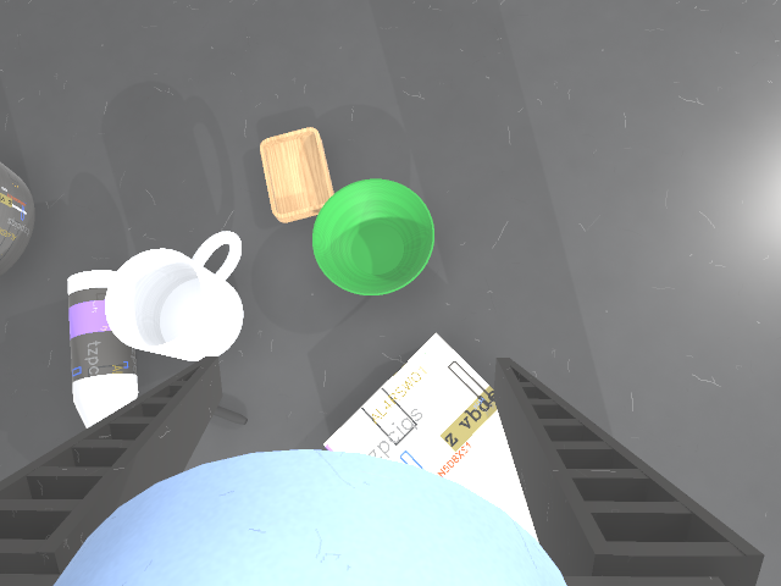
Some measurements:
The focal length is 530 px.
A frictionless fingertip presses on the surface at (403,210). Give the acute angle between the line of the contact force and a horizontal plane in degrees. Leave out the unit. 37
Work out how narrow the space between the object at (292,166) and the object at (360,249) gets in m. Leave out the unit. 0.02
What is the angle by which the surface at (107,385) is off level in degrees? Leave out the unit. 36
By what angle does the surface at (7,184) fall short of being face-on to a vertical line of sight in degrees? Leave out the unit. 86
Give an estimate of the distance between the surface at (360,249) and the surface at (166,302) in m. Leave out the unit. 0.18
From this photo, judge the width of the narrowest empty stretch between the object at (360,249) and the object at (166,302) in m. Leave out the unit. 0.06
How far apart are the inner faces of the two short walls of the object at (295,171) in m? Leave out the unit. 0.07
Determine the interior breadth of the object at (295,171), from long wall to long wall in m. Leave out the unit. 0.05
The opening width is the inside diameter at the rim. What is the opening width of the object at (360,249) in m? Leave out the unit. 0.10
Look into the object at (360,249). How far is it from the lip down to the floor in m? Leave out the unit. 0.04
